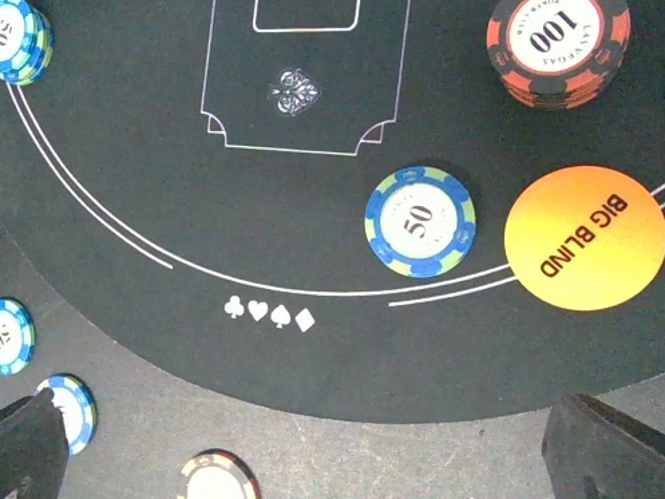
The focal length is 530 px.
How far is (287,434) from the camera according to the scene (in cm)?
22.1

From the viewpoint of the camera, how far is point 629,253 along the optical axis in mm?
179

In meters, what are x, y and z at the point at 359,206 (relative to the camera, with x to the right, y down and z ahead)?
(0.010, -0.017, 0.208)

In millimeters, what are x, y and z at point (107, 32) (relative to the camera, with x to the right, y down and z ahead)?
(-108, -105, 242)

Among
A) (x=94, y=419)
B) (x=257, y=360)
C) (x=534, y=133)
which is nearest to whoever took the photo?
(x=534, y=133)

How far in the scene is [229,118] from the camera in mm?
224

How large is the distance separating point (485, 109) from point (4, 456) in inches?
7.06

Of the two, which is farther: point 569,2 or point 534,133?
point 534,133

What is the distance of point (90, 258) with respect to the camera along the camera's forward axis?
0.247 m

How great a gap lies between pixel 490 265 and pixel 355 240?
0.051 metres

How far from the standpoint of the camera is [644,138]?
7.11 inches

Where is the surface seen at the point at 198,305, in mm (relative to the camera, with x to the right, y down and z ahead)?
(-60, 25, 230)

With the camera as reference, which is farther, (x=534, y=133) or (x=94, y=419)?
(x=94, y=419)

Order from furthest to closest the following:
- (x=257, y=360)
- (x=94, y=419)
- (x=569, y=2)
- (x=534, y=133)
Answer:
(x=94, y=419)
(x=257, y=360)
(x=534, y=133)
(x=569, y=2)

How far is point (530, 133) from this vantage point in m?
0.190

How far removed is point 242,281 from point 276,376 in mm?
42

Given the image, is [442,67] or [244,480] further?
[244,480]

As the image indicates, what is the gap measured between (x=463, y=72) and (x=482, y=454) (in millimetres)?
141

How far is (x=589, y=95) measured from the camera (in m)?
0.178

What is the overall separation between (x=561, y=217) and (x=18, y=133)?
0.258 meters

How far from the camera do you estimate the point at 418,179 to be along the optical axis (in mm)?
196

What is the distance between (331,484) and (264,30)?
0.192m

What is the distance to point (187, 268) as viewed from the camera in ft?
0.759
